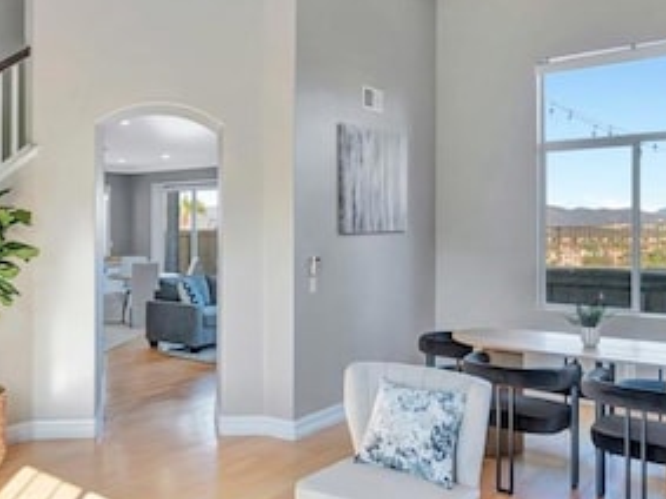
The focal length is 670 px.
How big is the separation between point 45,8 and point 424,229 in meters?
3.86

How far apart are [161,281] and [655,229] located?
5.47 m

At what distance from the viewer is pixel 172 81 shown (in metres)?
4.71

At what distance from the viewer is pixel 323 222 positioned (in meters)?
5.13

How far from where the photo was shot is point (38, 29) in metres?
4.40

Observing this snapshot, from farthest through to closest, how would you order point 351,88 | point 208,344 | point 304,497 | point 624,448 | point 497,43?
point 208,344
point 497,43
point 351,88
point 624,448
point 304,497

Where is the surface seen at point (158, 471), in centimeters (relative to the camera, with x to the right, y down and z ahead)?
(-109, 137, 406)

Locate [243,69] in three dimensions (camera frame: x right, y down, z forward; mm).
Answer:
(-669, -1305, 4807)

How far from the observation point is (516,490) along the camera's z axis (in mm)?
4197

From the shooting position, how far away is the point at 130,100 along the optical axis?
15.1 ft

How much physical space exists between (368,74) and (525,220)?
1974mm

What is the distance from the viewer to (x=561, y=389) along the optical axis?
4114mm

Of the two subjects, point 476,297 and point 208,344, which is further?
point 208,344

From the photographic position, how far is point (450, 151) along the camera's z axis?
6.68m

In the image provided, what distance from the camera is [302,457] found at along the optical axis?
178 inches

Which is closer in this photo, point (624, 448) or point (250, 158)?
point (624, 448)

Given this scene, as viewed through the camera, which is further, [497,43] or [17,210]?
[497,43]

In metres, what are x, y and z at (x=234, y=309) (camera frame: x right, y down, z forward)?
(-0.75, 0.43, 4.87)

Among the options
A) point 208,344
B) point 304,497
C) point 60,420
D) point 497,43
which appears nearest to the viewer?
point 304,497

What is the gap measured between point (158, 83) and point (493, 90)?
10.6 ft

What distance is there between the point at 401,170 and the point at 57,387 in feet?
11.2

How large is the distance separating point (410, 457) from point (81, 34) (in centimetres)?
351

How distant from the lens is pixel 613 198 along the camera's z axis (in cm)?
618
